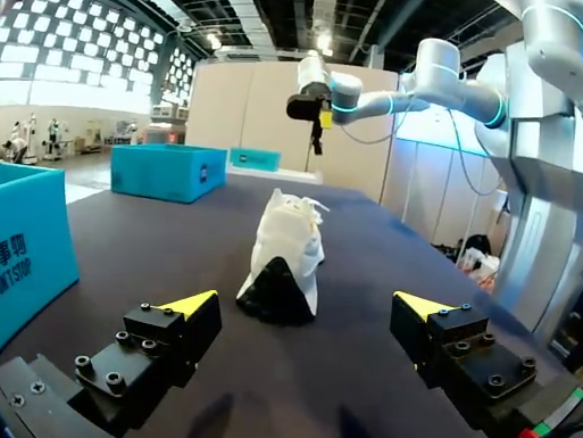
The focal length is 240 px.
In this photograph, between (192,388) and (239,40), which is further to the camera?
(239,40)

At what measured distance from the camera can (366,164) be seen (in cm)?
229.8

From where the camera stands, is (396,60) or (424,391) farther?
(396,60)

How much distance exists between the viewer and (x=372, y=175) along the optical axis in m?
2.31

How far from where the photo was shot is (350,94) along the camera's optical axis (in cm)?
64.7

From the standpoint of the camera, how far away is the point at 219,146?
2610 millimetres

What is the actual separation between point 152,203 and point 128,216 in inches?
4.72

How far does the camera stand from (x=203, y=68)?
2.41m

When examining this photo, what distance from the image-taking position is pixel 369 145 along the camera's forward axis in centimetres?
224.0

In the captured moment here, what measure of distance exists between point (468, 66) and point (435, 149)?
4.26 meters

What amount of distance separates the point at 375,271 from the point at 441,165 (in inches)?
97.49

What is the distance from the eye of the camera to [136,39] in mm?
4242

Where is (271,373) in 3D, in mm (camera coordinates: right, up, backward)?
(-20, -135, -178)

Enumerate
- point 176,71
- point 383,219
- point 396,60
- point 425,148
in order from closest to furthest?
point 383,219 < point 425,148 < point 396,60 < point 176,71

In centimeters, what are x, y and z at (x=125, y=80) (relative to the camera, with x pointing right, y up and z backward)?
(-460.2, 361.8, -453.8)

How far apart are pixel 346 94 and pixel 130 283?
70.9cm

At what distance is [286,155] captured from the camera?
2.46m

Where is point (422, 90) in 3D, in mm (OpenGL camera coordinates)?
(328, 323, -479)

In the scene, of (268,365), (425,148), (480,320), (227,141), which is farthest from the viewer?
(227,141)

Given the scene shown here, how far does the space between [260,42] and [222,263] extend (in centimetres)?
692.6

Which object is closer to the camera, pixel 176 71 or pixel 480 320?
pixel 480 320

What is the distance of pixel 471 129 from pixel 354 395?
210.2cm

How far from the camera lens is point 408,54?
15.450 ft
